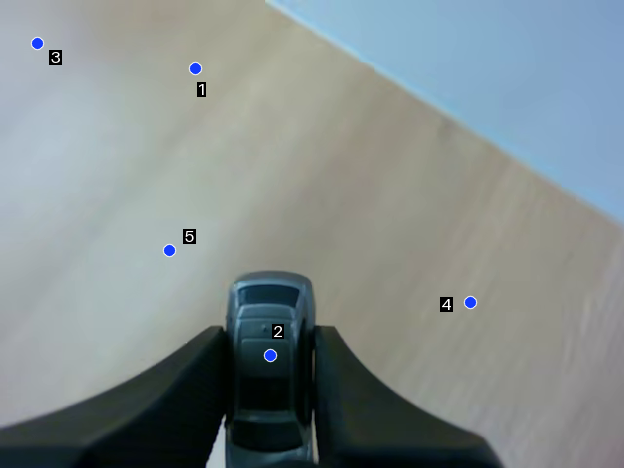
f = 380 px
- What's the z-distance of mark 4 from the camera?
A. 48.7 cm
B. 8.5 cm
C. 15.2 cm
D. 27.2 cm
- D. 27.2 cm
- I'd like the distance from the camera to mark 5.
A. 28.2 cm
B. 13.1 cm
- A. 28.2 cm
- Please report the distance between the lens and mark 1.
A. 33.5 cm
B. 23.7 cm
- A. 33.5 cm
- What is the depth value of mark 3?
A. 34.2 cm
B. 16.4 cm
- A. 34.2 cm
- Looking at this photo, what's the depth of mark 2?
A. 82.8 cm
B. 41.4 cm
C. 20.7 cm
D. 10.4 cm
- D. 10.4 cm
